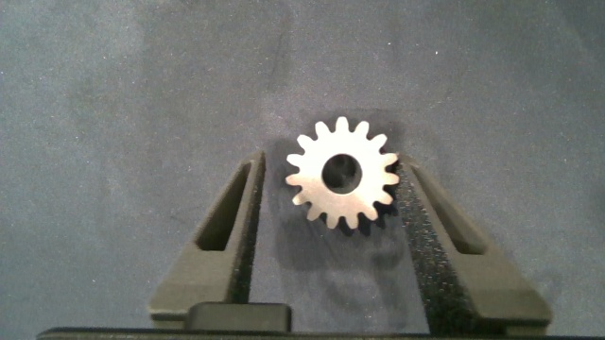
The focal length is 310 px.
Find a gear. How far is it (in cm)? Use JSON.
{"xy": [343, 178], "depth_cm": 13.8}
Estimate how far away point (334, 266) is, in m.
0.144
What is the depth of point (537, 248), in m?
0.140
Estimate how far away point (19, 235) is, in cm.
14.7
